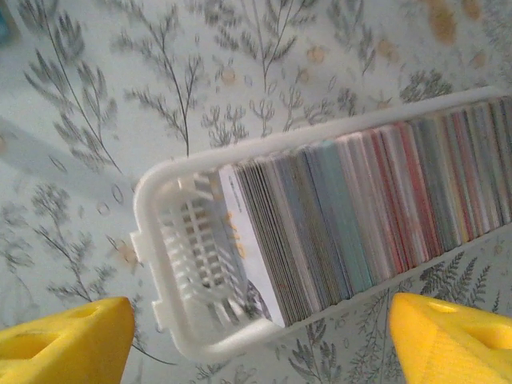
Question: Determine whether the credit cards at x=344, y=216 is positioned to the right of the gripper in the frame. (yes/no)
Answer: yes

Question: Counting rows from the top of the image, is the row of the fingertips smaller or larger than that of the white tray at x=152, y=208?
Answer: larger

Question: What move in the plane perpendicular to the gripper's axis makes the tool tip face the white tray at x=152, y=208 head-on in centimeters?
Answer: left 5.1 centimetres and up 0.2 centimetres

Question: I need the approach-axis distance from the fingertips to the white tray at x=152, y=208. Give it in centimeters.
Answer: roughly 6.1 centimetres

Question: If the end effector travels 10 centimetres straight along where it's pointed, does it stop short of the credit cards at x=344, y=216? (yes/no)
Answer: no

